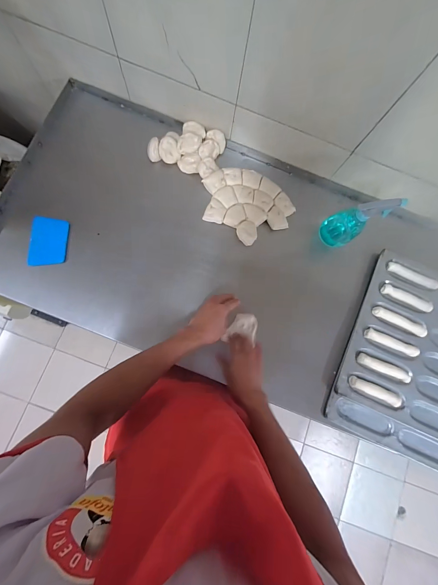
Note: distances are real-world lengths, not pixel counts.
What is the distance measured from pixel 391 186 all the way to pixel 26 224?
3.066ft

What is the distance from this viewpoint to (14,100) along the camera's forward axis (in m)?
0.854

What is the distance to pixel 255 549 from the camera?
0.186m

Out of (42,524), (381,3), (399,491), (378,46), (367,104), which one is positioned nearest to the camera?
(42,524)

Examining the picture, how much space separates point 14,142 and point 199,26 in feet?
2.199

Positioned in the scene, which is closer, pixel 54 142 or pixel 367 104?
pixel 367 104

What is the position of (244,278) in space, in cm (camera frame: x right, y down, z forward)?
(6.6, -3.5, 66.7)

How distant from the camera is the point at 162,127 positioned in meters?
0.714

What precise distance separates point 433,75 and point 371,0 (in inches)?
6.25

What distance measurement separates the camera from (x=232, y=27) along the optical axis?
0.454m

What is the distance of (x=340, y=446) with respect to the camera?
1.382 meters

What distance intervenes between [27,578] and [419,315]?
82.3 cm

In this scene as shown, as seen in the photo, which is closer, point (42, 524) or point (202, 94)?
point (42, 524)

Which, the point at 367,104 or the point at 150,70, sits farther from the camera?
the point at 150,70

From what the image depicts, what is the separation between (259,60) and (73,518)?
70.9cm

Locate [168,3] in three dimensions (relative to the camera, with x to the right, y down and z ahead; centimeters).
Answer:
(-9.2, -52.0, 45.3)

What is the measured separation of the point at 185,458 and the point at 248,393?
0.239m

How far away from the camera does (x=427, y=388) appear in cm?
62.8

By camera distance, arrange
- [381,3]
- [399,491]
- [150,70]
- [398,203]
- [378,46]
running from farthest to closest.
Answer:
1. [399,491]
2. [150,70]
3. [398,203]
4. [378,46]
5. [381,3]

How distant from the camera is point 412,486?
1.335 metres

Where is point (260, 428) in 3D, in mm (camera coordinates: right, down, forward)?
(74, 248, 453)

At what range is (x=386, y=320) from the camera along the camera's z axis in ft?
2.114

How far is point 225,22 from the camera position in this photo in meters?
0.451
